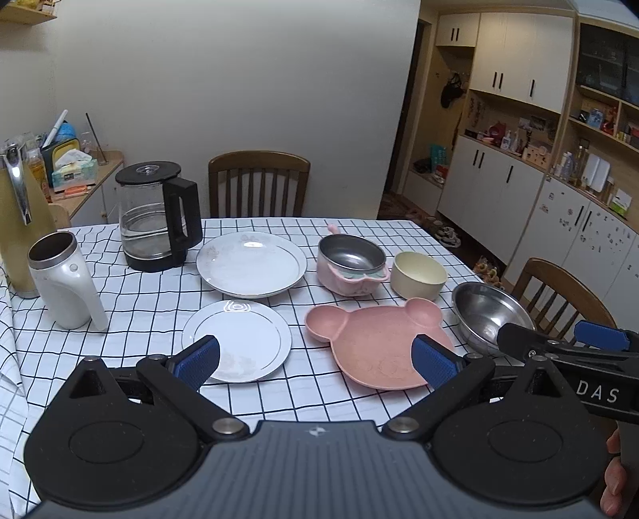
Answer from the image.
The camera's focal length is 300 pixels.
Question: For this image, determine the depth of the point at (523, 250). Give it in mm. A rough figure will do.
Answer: 1851 millimetres.

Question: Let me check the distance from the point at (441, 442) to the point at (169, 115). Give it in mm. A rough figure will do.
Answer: 1313 millimetres.

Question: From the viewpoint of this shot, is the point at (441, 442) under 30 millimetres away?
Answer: No.

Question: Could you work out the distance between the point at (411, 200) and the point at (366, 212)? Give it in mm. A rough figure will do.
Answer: 1774 millimetres.

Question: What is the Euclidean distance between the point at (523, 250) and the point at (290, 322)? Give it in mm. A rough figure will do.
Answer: 2124 millimetres.

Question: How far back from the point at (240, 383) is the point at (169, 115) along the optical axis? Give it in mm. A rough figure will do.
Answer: 649 millimetres.

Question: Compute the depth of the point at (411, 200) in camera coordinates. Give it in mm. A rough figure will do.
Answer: 3115 millimetres.

